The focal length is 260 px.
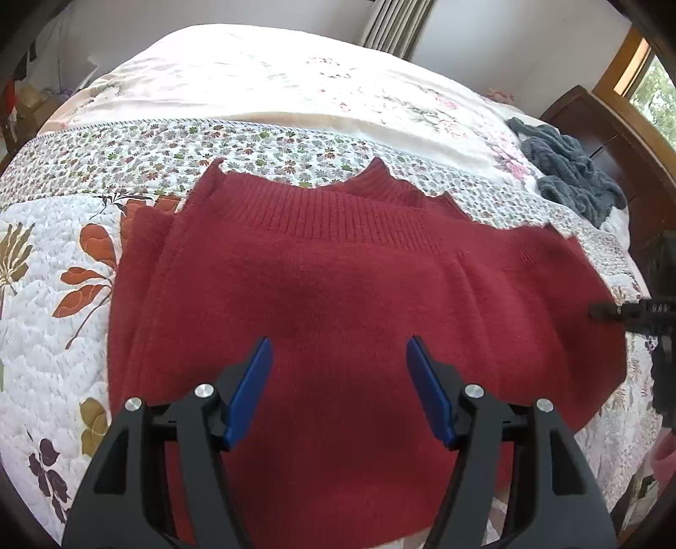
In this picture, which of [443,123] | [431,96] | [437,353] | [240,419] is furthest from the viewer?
[431,96]

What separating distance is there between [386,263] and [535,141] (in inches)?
35.57

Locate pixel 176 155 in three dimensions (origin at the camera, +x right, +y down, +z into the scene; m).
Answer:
(-0.184, -0.138, 0.226)

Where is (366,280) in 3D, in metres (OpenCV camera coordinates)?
(0.019, 0.002, 0.182)

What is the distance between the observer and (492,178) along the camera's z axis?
41.8 cm

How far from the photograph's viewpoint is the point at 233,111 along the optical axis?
29.6 cm

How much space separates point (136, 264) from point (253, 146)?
0.680 ft

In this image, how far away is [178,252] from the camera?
0.474 feet

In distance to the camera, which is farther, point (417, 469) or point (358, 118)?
point (358, 118)

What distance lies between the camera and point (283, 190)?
0.712ft

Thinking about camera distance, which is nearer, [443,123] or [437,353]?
[437,353]

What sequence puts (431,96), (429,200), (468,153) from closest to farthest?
(429,200) < (468,153) < (431,96)

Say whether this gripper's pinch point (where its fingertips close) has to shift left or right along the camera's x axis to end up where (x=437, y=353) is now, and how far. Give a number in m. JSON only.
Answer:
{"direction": "right", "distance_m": 0.068}

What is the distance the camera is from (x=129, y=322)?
0.371 ft

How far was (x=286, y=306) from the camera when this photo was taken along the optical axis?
0.157m

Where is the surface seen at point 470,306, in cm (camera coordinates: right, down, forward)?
(10.6, 2.3, 19.1)

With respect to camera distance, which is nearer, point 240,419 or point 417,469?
point 240,419

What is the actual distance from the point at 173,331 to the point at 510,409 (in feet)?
0.533

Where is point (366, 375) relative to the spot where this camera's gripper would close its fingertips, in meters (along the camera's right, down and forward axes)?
(0.016, 0.022, 0.014)

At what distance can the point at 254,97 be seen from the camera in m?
0.348

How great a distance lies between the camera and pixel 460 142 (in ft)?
1.545

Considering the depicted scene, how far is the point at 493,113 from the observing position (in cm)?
75.4

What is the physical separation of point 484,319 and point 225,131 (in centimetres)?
35.7

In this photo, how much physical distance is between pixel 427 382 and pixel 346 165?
0.866 ft

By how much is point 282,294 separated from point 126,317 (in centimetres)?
10.2

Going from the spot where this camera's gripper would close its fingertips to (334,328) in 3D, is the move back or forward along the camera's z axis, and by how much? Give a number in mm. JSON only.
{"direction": "forward", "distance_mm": 26}

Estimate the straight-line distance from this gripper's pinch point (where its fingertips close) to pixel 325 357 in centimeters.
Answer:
2.0
